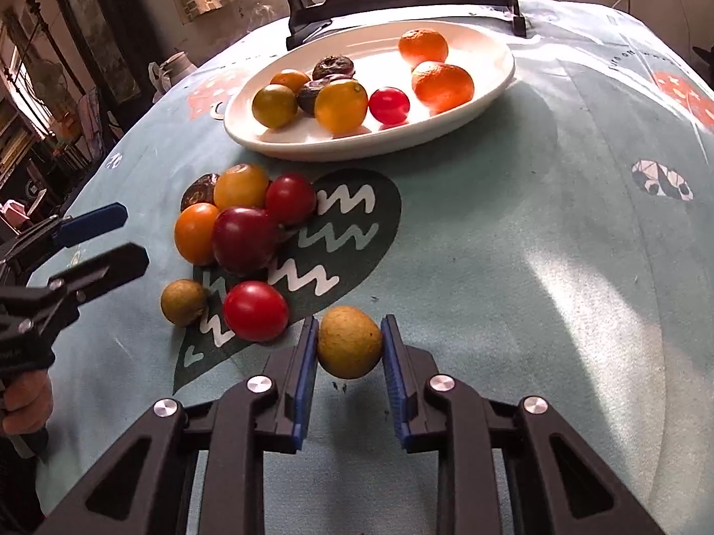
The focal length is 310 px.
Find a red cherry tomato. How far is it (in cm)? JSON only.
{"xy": [254, 310], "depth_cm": 13.1}
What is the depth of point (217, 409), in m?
0.066
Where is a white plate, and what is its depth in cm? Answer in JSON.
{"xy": [487, 58], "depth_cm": 22.0}
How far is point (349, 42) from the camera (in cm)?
30.9
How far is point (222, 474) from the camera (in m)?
0.046
